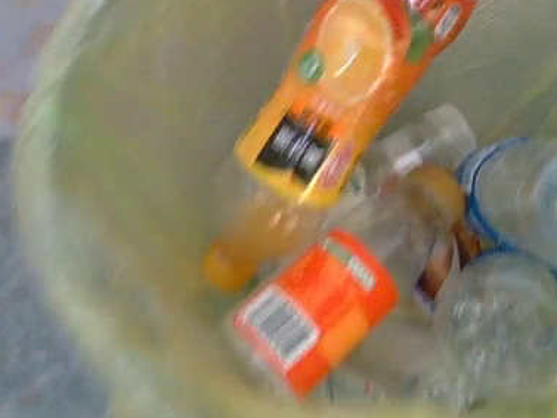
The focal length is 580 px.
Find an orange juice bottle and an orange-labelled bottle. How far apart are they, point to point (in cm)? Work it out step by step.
Orange juice bottle: at (353, 68), depth ≈ 25.8 cm
Orange-labelled bottle: at (313, 313), depth ≈ 28.4 cm
Offset across the image ≈ 11.6 cm
Depth offset = 28.4 − 25.8 = 2.6 cm
Total distance = √(offset across the image² + depth offset²) = √(11.6² + 2.6²) = 11.9 cm
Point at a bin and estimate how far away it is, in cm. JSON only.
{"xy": [79, 297], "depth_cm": 17.0}
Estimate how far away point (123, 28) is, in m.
0.24
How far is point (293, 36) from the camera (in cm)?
31.6
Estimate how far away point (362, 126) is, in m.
0.27
